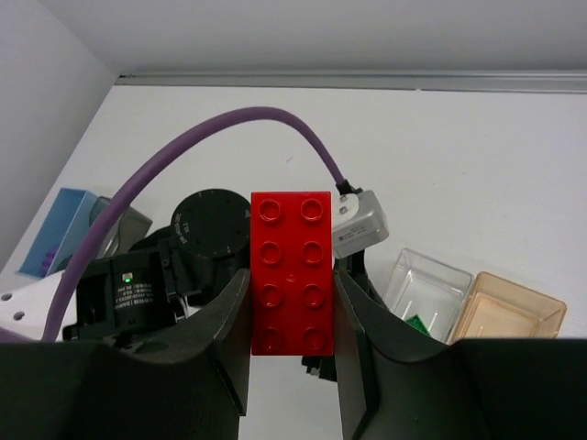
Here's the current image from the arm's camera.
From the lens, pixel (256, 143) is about 25 inches away.
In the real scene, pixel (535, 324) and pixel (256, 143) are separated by 19 inches, point to point.
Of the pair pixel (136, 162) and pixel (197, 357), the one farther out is pixel (136, 162).
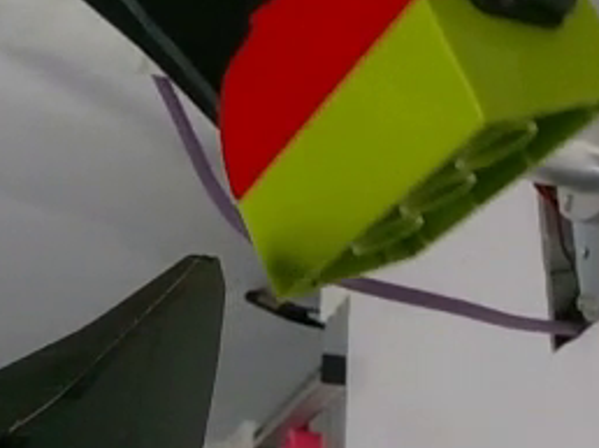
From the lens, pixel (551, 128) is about 5 inches away.
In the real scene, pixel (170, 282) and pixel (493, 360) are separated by 20 inches, point to point.
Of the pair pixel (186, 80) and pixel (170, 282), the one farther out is pixel (186, 80).
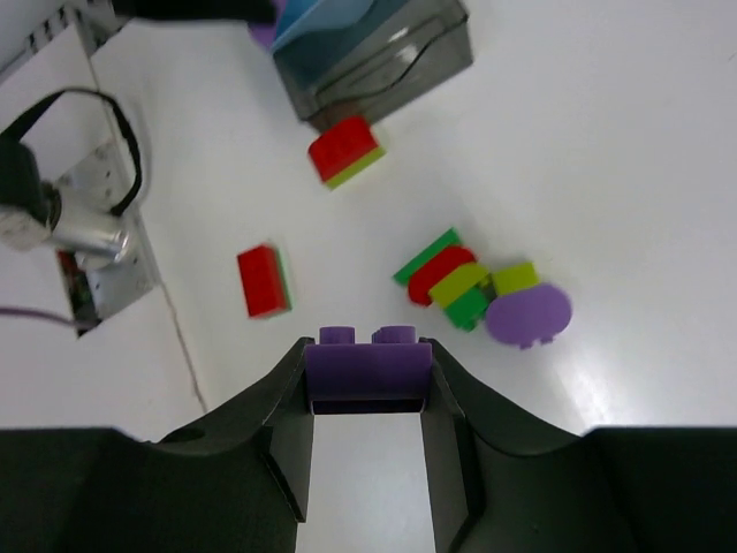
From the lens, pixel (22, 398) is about 21 inches away.
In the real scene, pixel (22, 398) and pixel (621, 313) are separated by 26 inches, point to point.
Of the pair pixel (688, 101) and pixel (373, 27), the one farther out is pixel (373, 27).
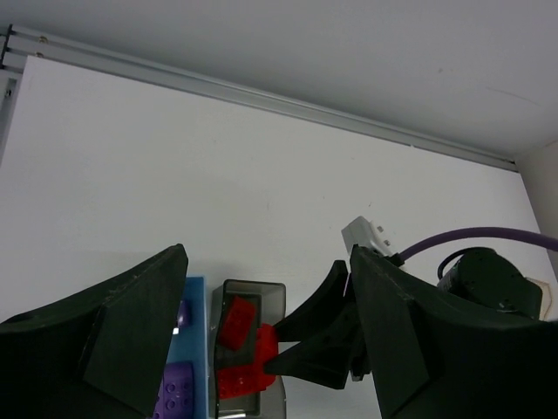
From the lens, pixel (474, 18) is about 21 inches away.
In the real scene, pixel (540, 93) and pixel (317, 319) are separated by 28 inches, point to point.
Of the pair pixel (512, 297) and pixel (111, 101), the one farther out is pixel (111, 101).
